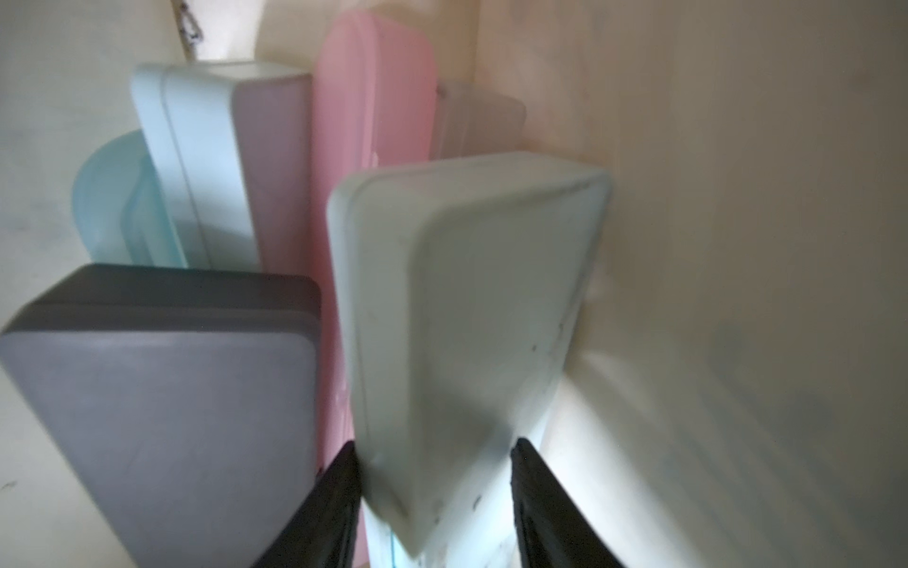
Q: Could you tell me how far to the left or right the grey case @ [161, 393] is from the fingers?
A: 77 millimeters left, approximately.
